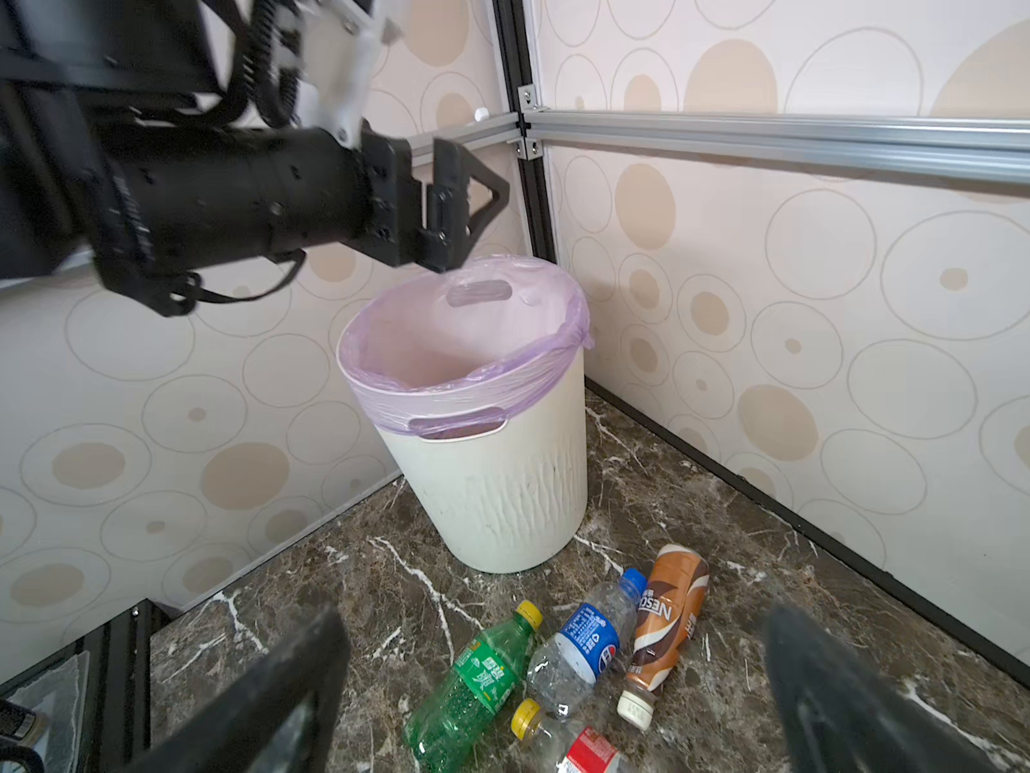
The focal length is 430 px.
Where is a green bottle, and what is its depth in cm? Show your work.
Location: (455, 715)
Endpoints: (453, 667), (502, 705)
Apparent size = √((502 − 453)² + (705 − 667)²) = 62 px
True size ≈ 5.8 cm
Depth = focal length × true size ÷ apparent size = 430 × 5.8 ÷ 62 = 40.2 cm
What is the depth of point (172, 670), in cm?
52.2
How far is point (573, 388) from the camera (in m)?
0.449
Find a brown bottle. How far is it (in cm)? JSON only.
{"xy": [674, 594], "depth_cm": 45.1}
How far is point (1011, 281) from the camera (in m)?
0.328
